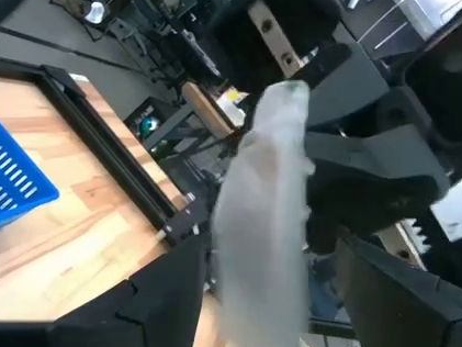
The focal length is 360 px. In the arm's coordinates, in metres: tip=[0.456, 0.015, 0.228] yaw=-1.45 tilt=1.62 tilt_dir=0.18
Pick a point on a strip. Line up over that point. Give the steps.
Strip: at (266, 225)
Going straight down, the gripper lands: below the picture
Error right in the picture ≈ -0.016 m
Error up in the picture ≈ -0.021 m (measured parallel to the ground, though from here the point appears above the landing spot)
Picture right, in the arm's axes = (cos(yaw), sin(yaw)) = (cos(-1.45), sin(-1.45)) = (0.121, -0.993)
Picture up, in the arm's axes = (-sin(yaw), cos(yaw)) = (0.993, 0.121)
Move = error right × picture right + error up × picture up = -0.016 × (0.121, -0.993) + (-0.021) × (0.993, 0.121) = (-0.023, 0.013) m
New position = tip + move = (0.456, 0.015) + (-0.023, 0.013) = (0.433, 0.028) m
Length of the move = √((-0.023)² + 0.013²) = 0.026 m
Lined up before moving (within 0.02 m)? 0.026 ≥ 0.02, so no
